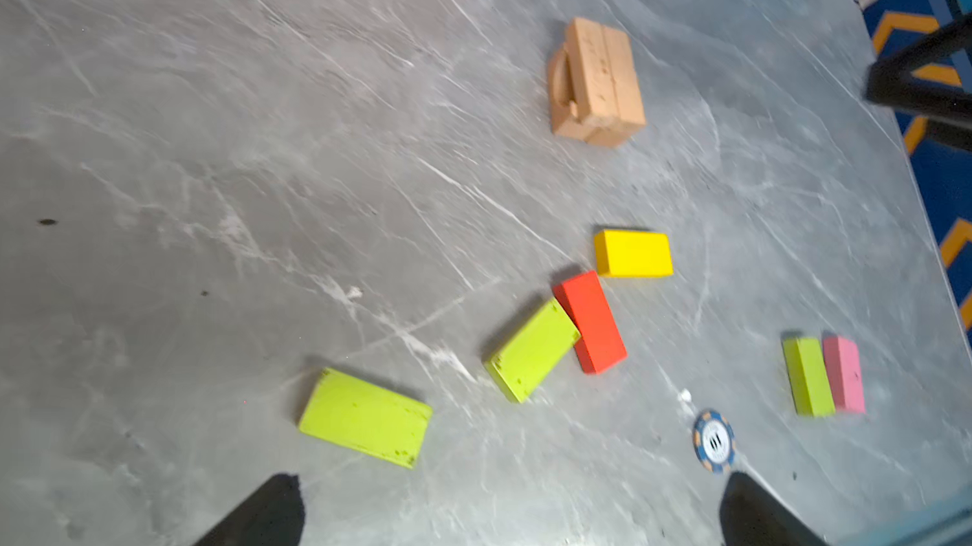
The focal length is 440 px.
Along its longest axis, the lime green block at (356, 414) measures 6.0 centimeters.
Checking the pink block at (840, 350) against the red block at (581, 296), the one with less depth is the red block.
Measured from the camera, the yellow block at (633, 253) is 32.3 centimeters away.
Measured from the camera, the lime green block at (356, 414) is 22.0 centimeters away.
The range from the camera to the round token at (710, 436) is 32.6 centimeters.
